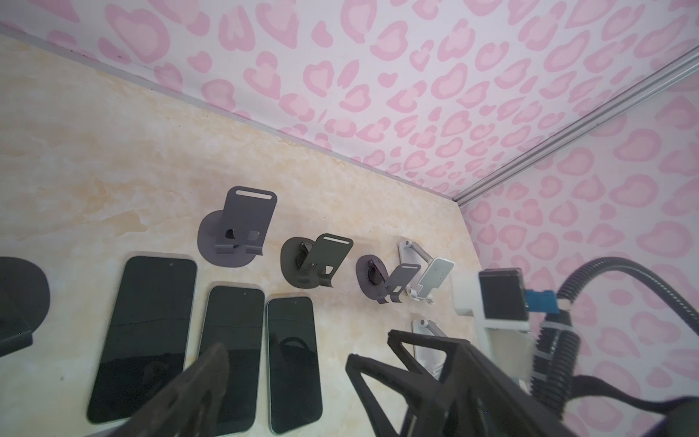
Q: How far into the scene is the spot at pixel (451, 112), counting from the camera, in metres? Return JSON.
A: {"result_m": 0.559}
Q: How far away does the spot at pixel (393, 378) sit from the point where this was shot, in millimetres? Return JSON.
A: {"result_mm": 174}
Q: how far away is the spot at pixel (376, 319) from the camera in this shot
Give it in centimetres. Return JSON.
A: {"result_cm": 44.2}
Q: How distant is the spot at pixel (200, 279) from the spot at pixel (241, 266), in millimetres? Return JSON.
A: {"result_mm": 54}
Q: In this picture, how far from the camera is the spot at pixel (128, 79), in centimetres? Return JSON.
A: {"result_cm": 37.4}
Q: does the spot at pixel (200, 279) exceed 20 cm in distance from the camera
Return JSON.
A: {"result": true}
